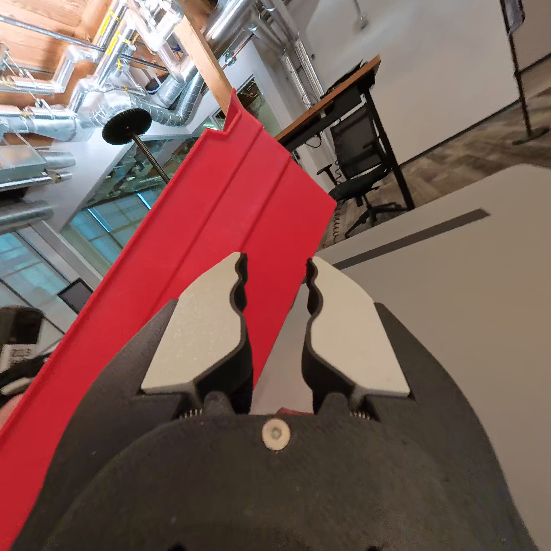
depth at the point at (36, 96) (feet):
9.0
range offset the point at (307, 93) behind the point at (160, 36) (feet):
5.3
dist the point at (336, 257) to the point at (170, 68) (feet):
11.2
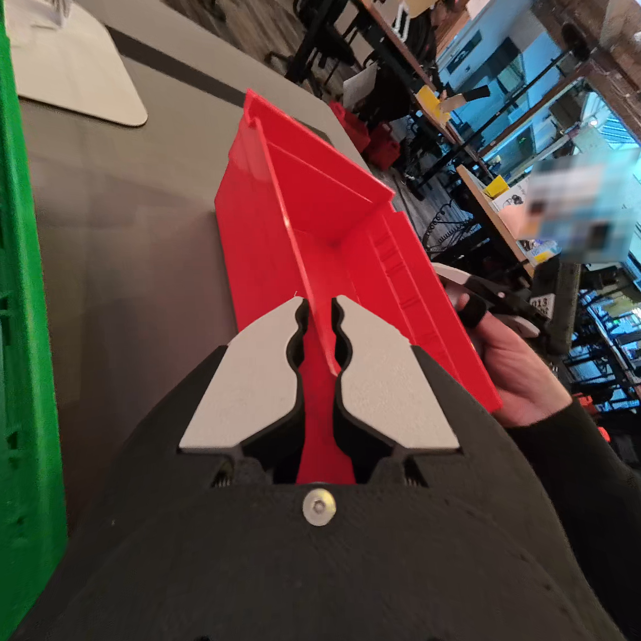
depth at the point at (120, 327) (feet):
0.6
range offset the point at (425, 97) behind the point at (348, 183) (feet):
7.7
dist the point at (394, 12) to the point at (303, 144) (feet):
21.3
